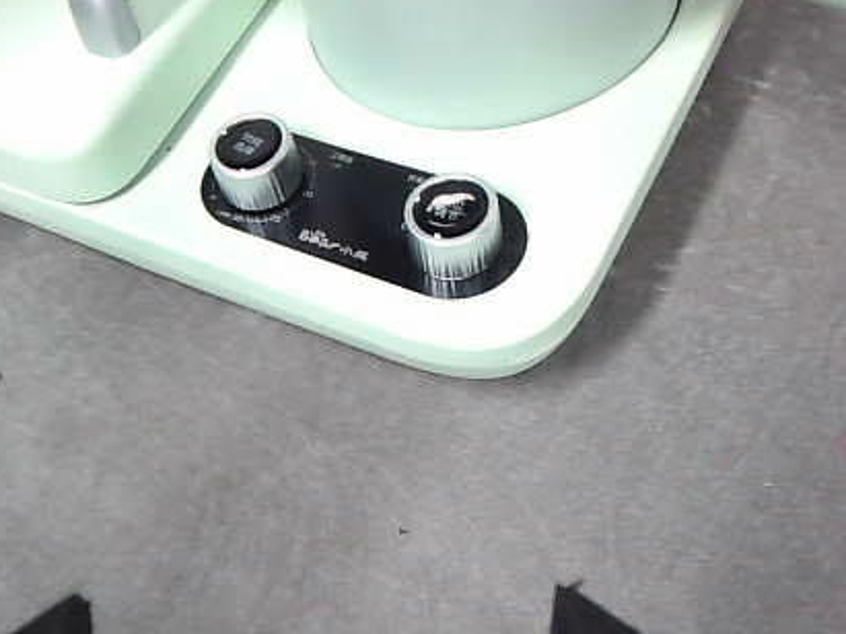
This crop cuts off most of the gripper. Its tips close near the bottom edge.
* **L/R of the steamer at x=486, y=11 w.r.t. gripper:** Right.
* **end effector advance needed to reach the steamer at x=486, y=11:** 23.8 centimetres.
